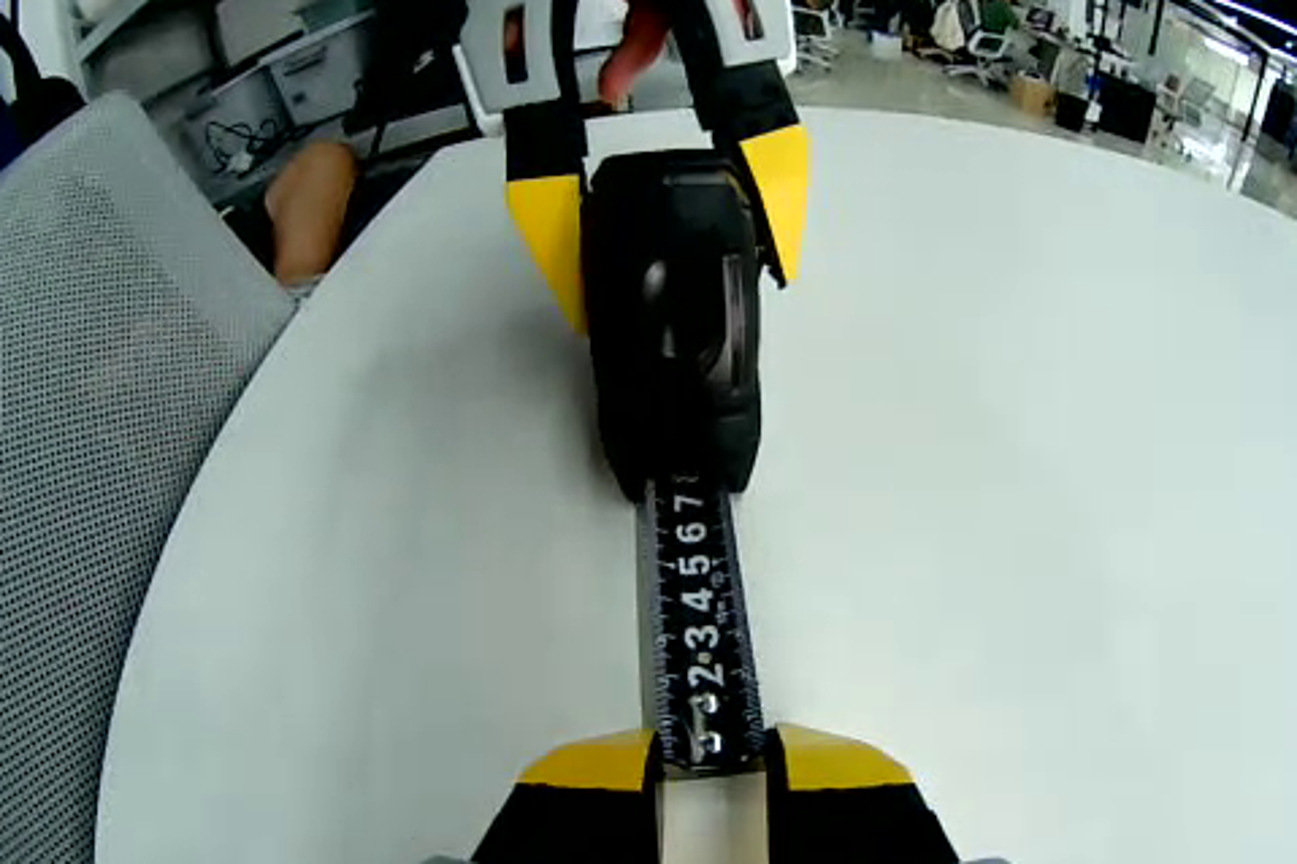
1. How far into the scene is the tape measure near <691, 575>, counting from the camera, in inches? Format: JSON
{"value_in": 5.5}
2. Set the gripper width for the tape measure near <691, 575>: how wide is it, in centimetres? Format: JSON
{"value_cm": 2.4}
